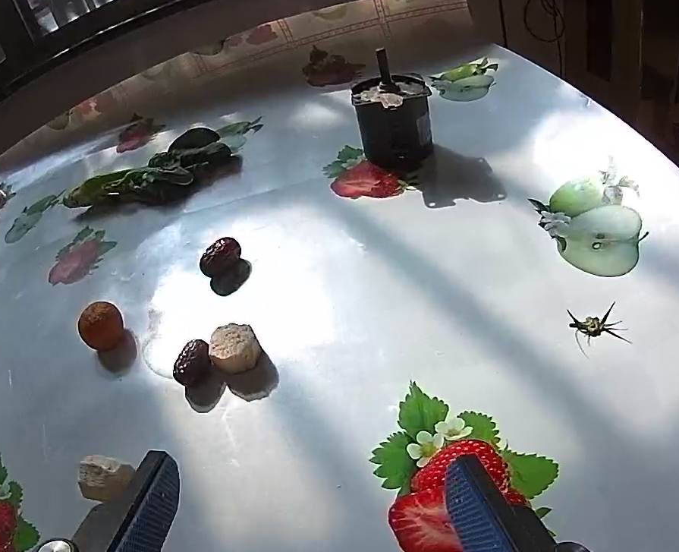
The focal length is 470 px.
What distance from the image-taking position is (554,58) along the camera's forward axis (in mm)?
1224

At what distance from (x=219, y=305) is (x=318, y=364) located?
8.6 cm

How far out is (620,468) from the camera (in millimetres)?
161

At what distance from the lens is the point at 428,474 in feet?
0.596

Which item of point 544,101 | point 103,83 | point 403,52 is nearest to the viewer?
point 544,101

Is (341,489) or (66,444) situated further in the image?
(66,444)

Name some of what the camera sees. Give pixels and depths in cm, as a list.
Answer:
- date (193,360): 23.7 cm
- orange (99,326): 26.5 cm
- cork-like chunk (105,477): 18.4 cm

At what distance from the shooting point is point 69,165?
1.879ft

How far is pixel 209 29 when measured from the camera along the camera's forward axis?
108.0 cm

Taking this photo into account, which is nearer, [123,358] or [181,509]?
[181,509]

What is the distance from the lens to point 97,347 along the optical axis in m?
0.270

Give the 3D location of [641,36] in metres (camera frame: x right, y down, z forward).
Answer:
(0.752, -0.623, 0.869)

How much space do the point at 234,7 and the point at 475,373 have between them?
3.842 feet

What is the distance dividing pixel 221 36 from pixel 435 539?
1.246m

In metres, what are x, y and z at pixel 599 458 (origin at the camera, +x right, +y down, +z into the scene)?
(0.114, 0.074, 0.167)

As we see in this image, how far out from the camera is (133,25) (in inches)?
40.66

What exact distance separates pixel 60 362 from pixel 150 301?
8.0 centimetres

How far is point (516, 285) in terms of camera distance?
249mm
